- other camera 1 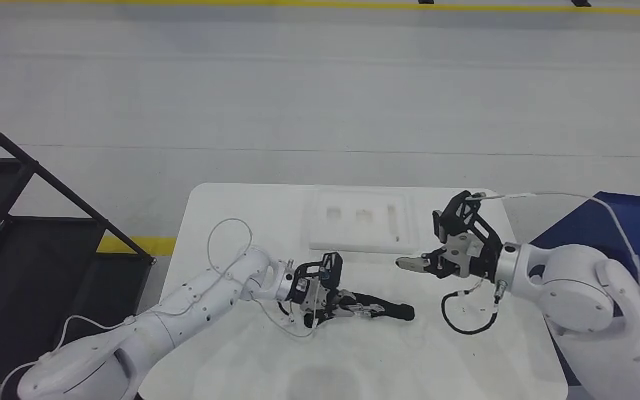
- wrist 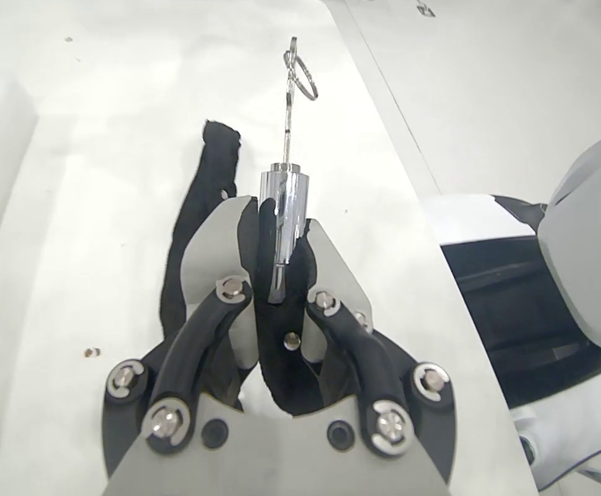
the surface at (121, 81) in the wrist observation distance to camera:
11.1 inches
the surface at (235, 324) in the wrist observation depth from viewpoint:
3.5 inches
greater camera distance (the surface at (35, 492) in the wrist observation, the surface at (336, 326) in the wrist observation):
the surface at (35, 492) in the wrist observation
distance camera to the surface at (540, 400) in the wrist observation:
20.5 inches
